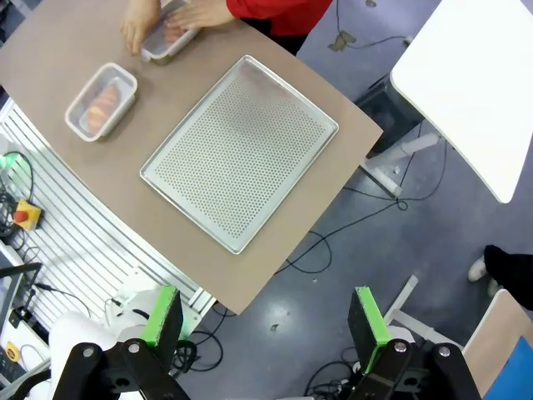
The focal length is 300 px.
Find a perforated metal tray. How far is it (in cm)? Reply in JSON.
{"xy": [241, 150], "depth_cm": 70.6}
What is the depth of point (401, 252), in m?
1.672
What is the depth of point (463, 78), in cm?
78.5
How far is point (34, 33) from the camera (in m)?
0.656
